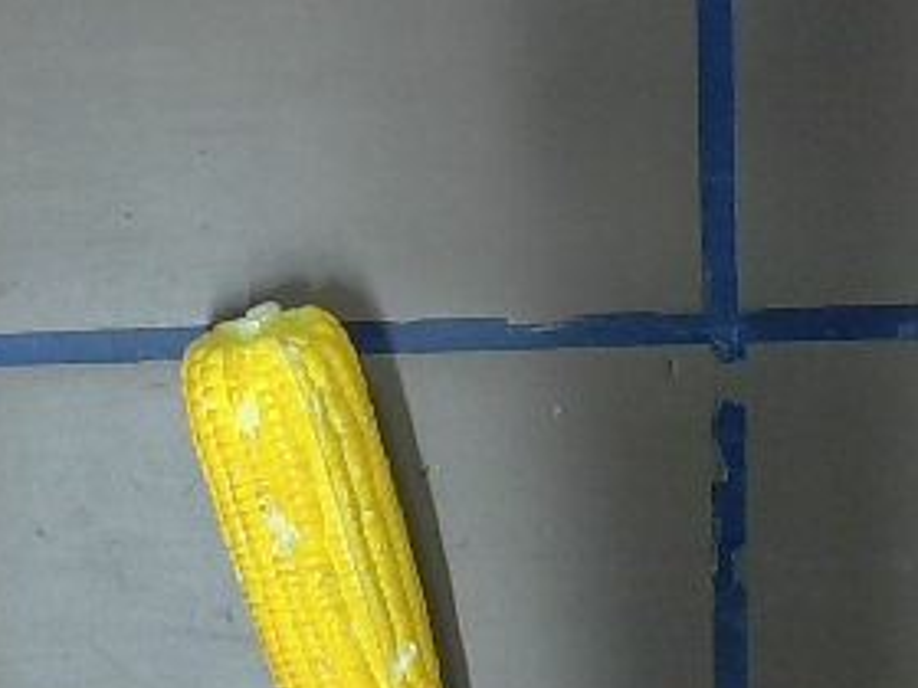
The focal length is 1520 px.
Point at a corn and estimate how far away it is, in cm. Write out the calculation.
Position in the image: (277, 394)
Edges: (258, 634), (418, 586)
Apparent size = sqrt((418 - 258)^2 + (634 - 586)^2) = 167 px
Physical size: about 4.6 cm
Depth = focal length * physical size / apparent size = 1520 * 4.6 / 167 = 41.9 cm
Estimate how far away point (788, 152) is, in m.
0.426
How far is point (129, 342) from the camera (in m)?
0.450
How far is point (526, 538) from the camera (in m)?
0.449
